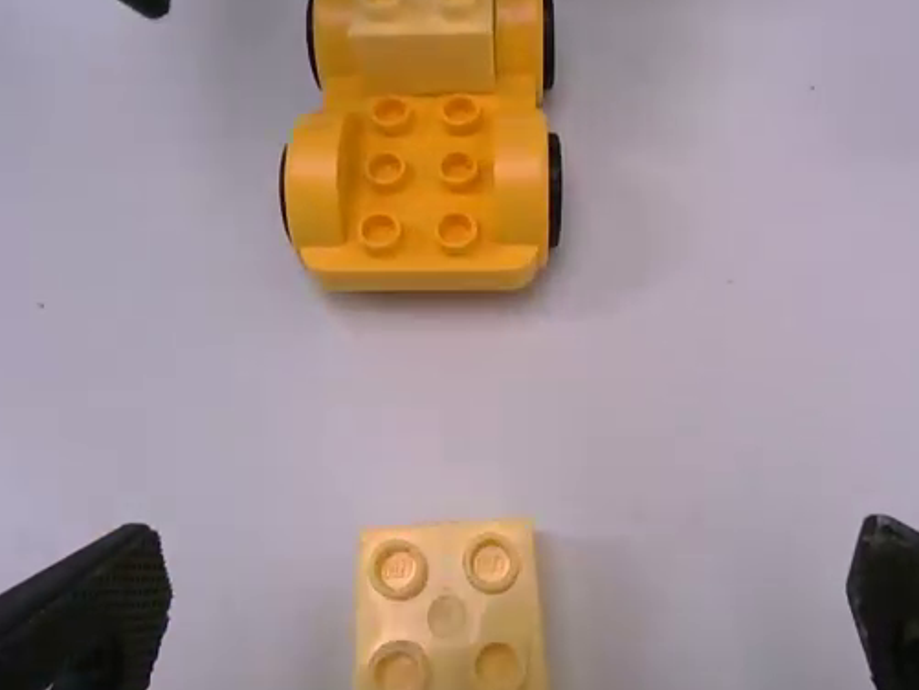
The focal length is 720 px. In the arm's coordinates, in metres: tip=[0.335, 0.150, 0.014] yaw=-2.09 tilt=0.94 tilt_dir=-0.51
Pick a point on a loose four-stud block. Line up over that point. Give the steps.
Loose four-stud block: at (450, 632)
Going straight down, the gripper lands at: (509, 588)
Offset right in the image ≈ -0.010 m
Offset up in the image ≈ -0.007 m
Image right, in the arm's axes = (cos(yaw), sin(yaw)) = (cos(-2.09), sin(-2.09)) = (-0.496, -0.868)
Image up, in the arm's axes = (-sin(yaw), cos(yaw)) = (0.868, -0.496)
Move = offset right · image right + offset up · image up = -0.010 · (-0.496, -0.868) + (-0.007) · (0.868, -0.496) = (-0.001, 0.012) m
Goal = tip + move = (0.335, 0.150) + (-0.001, 0.012) = (0.334, 0.162) m
Distance to move = √((-0.001)² + 0.012²) = 0.012 m
Already lined up (within 0.02 m)? 0.012 < 0.02, so yes
